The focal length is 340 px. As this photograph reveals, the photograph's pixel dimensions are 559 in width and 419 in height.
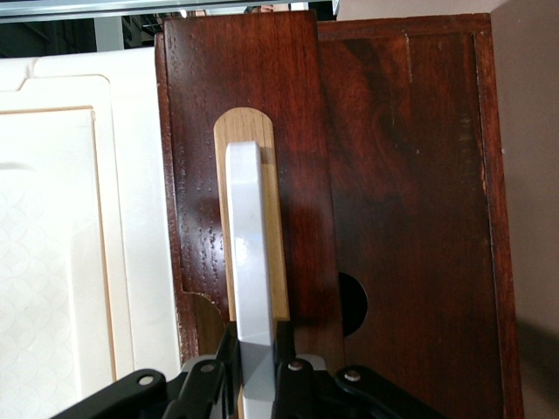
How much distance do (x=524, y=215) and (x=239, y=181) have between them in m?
0.164

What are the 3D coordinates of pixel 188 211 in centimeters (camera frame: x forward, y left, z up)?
(16.2, 4.5, 0.1)

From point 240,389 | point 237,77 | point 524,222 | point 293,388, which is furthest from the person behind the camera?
point 524,222

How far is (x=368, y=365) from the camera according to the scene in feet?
0.675

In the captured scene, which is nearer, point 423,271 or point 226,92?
point 226,92

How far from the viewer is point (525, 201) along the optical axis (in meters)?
0.188

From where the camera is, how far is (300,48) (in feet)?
0.517

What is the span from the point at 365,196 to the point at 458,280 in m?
0.076

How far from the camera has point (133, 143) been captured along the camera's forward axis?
20.7 centimetres

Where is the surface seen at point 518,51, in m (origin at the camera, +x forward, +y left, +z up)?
(0.185, -0.130, 0.090)

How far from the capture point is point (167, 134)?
19.7 cm

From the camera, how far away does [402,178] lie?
20.3cm

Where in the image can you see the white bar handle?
(249, 288)

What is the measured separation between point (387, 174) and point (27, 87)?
226 mm

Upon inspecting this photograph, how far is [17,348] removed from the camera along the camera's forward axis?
213mm

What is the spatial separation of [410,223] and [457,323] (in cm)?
6.7

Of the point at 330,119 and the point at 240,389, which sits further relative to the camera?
the point at 330,119

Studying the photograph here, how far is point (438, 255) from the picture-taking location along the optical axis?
0.666 feet
